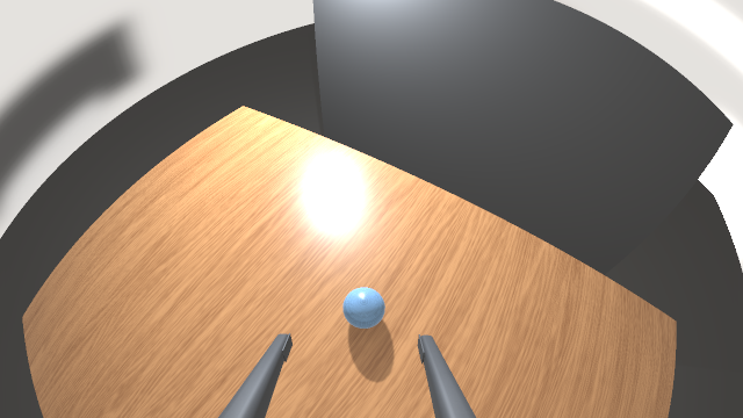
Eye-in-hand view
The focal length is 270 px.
How much farther forward along the tool axis is the ball than the fingertips in cm?
Answer:
Approximately 9.9 cm.
Please give the horizontal and the vertical move that line up the jaws with point (373, 394). [cm]
Answer:
Right 1.1 cm; down 12.6 cm.
Should the end effector go left or right so it's aligned with point (271, 289)?
Answer:
Left.
What's the left-right and up-down distance between where the gripper is pointing and point (339, 196) in cm?
Answer:
Left 3.6 cm; up 3.3 cm.
